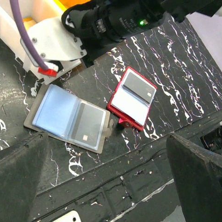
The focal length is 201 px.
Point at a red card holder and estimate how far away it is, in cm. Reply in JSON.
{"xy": [132, 98], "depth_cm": 50.2}
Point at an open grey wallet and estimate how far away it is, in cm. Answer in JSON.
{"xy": [67, 118], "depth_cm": 39.1}
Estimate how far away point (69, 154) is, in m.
0.38
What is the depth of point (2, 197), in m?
0.09
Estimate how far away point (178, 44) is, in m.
0.74
